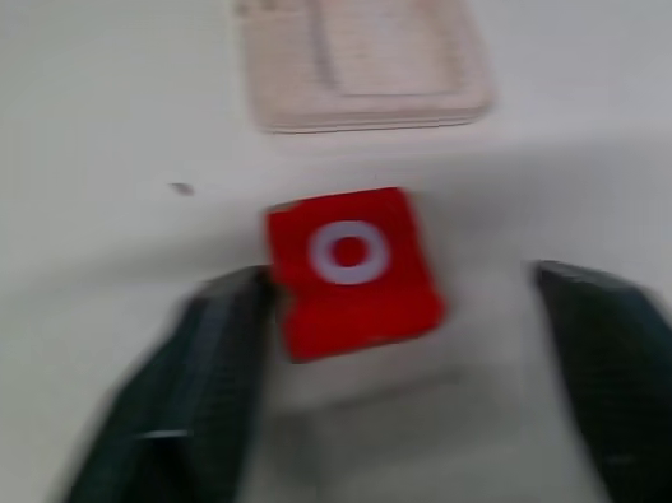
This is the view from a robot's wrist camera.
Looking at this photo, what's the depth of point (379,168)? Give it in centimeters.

11.6 cm

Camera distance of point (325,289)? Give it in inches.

3.7 in

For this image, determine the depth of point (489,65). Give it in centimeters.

13.3 cm

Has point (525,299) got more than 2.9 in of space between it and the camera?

Yes

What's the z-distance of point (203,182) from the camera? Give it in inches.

4.4 in

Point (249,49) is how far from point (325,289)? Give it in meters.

0.068 m

